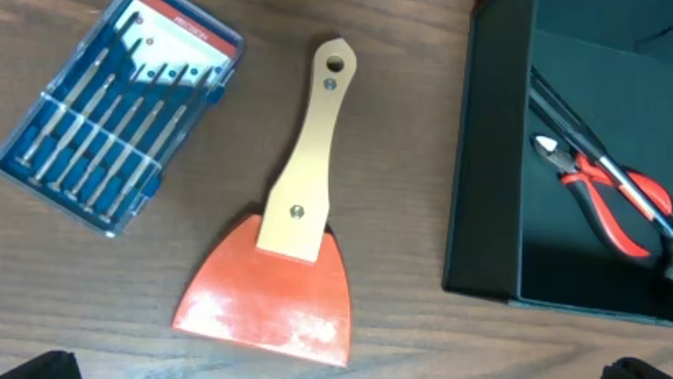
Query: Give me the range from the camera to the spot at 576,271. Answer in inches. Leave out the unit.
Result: 13
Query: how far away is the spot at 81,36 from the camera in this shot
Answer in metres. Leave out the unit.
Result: 0.30
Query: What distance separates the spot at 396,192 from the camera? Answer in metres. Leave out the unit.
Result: 0.32
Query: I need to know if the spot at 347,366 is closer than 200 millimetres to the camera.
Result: No.
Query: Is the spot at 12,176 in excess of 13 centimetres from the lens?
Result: Yes.
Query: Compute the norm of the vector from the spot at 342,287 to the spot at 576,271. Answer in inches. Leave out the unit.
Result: 6
